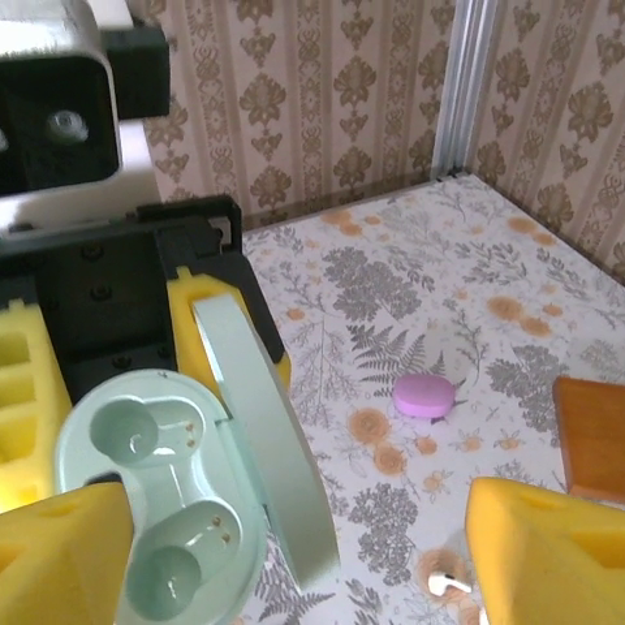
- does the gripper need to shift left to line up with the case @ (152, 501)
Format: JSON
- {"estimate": true}
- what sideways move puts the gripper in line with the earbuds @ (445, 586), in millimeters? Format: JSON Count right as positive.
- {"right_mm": 119}
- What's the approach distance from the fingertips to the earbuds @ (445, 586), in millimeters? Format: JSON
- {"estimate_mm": 193}
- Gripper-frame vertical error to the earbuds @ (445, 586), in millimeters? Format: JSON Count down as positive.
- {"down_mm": 285}
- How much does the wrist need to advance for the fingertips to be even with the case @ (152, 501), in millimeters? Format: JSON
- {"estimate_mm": 11}
